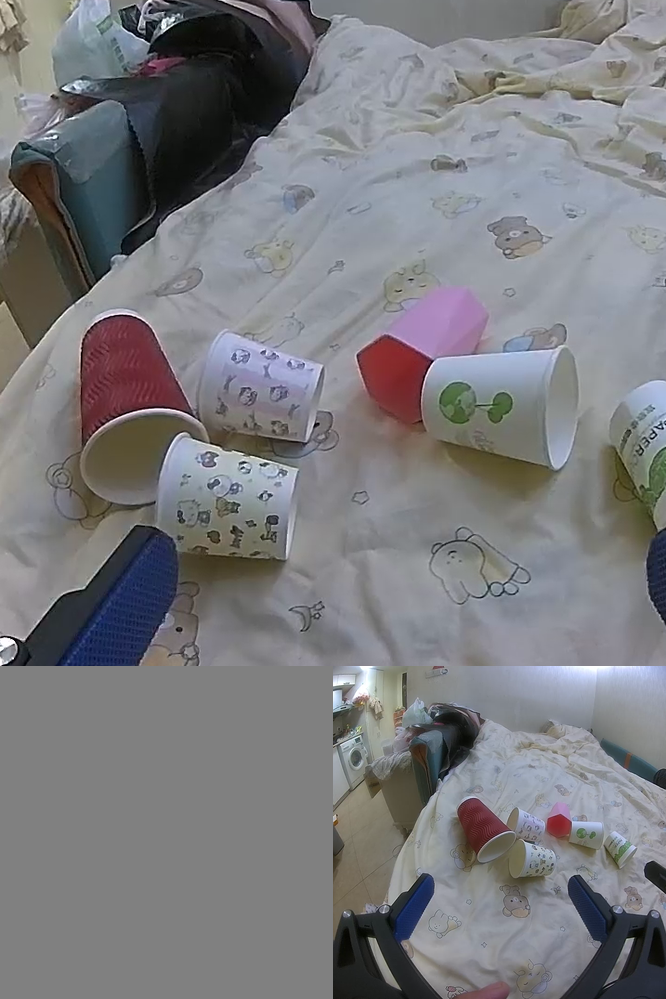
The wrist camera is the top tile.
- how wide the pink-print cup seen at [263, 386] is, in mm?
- about 76 mm
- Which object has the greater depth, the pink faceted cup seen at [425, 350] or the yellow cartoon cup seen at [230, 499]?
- the pink faceted cup
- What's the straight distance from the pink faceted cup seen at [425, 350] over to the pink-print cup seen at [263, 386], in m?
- about 0.104 m
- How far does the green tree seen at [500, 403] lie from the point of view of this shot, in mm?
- about 311 mm
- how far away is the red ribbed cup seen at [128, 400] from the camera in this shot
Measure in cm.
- about 31.6 cm
